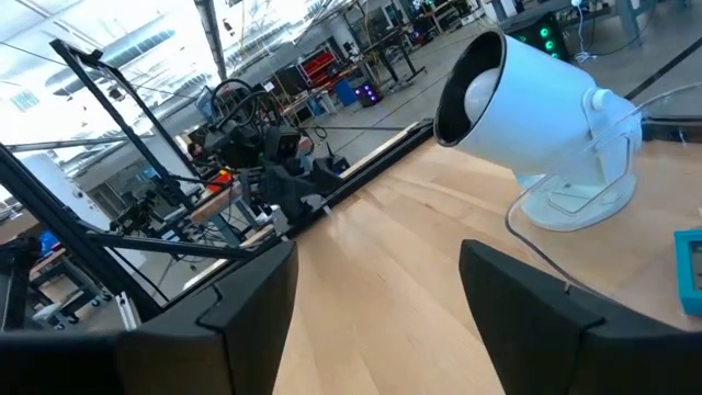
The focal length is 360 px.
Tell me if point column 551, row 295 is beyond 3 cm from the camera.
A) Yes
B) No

A

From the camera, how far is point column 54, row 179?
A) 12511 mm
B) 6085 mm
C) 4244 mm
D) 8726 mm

C

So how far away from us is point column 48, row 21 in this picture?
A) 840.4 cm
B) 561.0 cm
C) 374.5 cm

C

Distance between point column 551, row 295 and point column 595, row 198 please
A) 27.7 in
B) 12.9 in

B

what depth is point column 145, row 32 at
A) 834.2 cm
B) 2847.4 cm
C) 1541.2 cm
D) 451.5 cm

D

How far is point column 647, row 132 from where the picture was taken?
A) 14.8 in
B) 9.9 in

A

